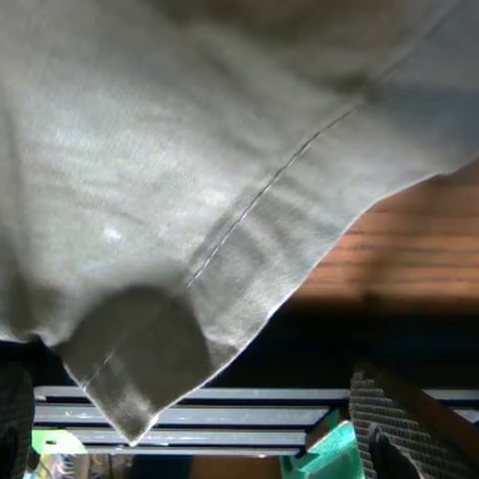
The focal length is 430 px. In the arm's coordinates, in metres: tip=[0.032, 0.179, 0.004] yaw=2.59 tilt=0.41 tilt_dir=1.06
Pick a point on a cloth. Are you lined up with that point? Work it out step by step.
Cloth: pixel (79, 172)
Spot straight below the gripper: (188, 384)
Error right in the image: about -0.018 m
Error up in the image: about 0.048 m
Image right, in the arm's axes = (cos(yaw), sin(yaw)) = (cos(2.59), sin(2.59)) = (-0.852, 0.524)
Image up, in the arm's axes = (-sin(yaw), cos(yaw)) = (-0.524, -0.852)
Move = error right * image right + error up * image up = -0.018 * (-0.852, 0.524) + 0.048 * (-0.524, -0.852) = (-0.010, -0.050) m
Goal = tip + move = (0.032, 0.179) + (-0.010, -0.050) = (0.022, 0.129) m
Distance to move = sqrt((-0.010)^2 + (-0.050)^2) = 0.051 m
Lined up (within 0.02 m)? 0.051 >= 0.02, so no
